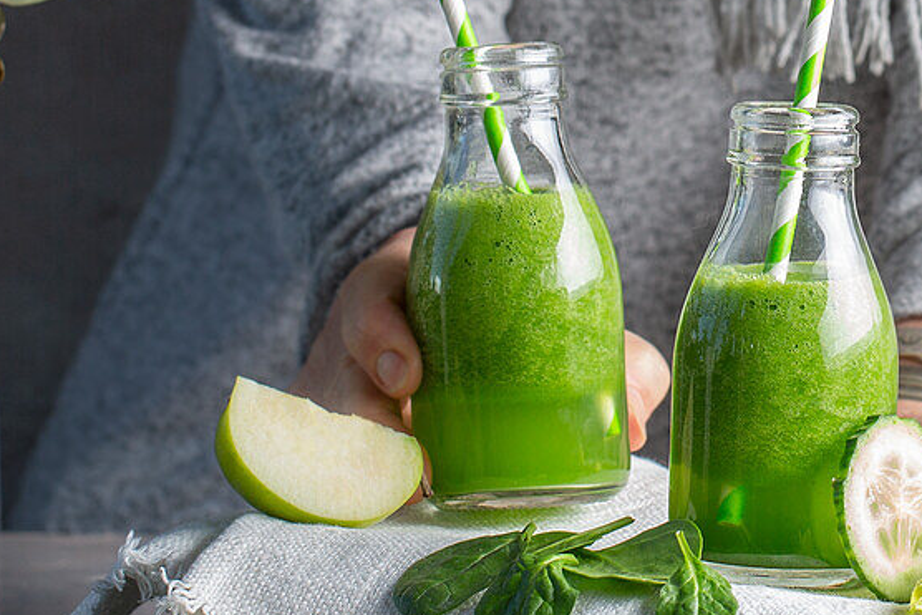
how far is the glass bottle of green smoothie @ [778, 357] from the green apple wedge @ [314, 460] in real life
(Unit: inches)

6.0 in

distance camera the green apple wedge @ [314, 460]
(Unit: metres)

0.868 m

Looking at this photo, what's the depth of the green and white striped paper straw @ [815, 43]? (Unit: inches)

34.0 in

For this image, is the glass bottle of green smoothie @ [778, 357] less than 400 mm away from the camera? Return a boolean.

false

